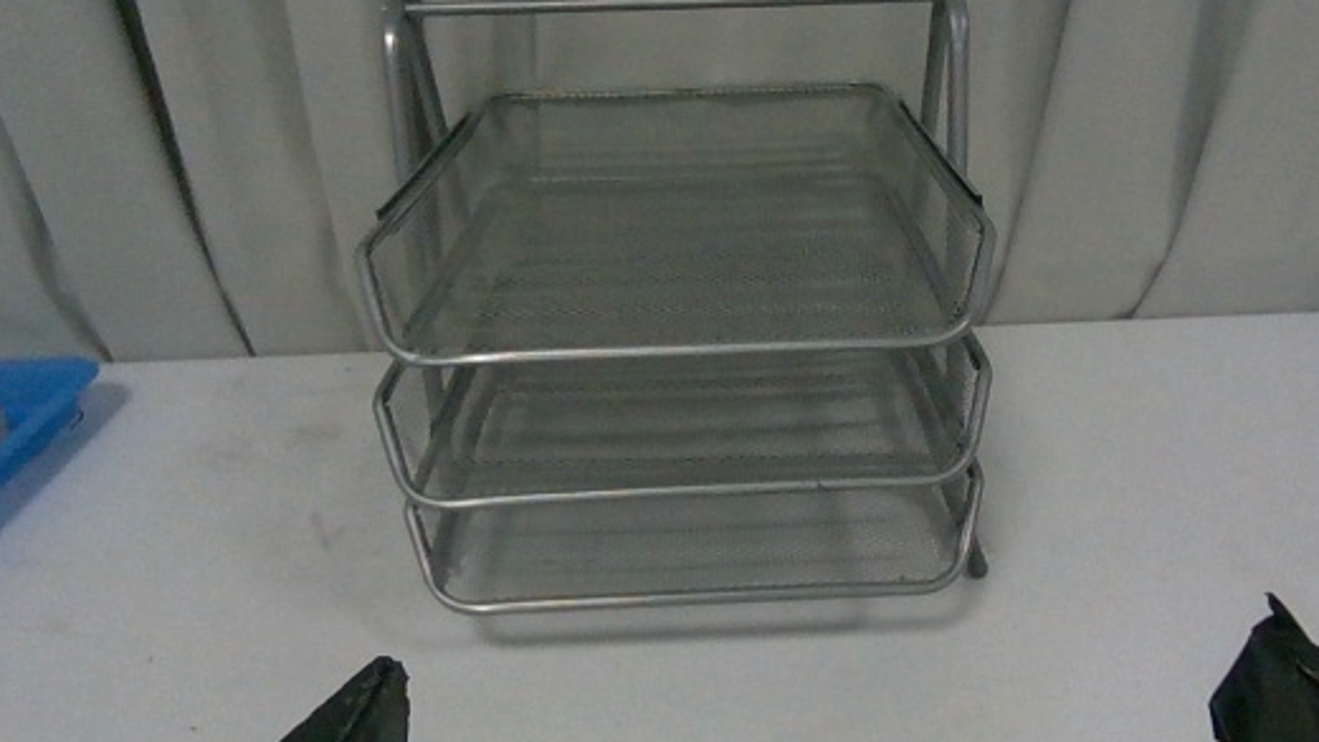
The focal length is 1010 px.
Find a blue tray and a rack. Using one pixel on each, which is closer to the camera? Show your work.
Blue tray: at (34, 391), depth ≈ 69.9 cm
Rack: at (710, 345), depth ≈ 40.4 cm
Compare the depths: 40.4 < 69.9
Closer to the camera: rack
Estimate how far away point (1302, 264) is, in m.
0.743
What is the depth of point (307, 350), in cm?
76.8
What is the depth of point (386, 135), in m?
0.652
